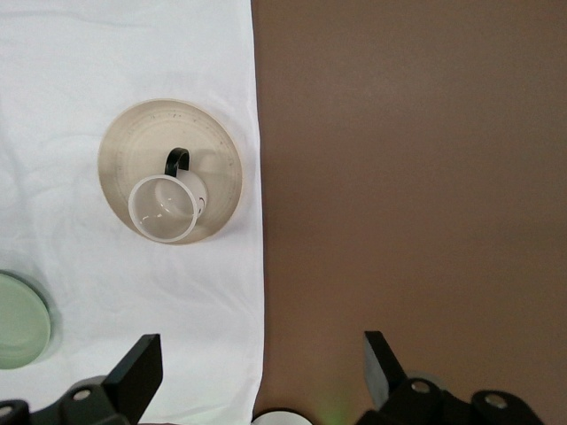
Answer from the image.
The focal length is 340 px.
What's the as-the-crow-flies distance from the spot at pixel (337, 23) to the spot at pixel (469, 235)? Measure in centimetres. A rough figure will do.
Around 38 cm, point to point.

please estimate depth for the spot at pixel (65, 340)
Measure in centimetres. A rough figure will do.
About 63 cm from the camera.

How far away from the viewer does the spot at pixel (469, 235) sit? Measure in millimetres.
551 mm or so.

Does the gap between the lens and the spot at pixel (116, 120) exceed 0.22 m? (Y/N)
Y.

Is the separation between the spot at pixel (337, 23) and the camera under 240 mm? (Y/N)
N.

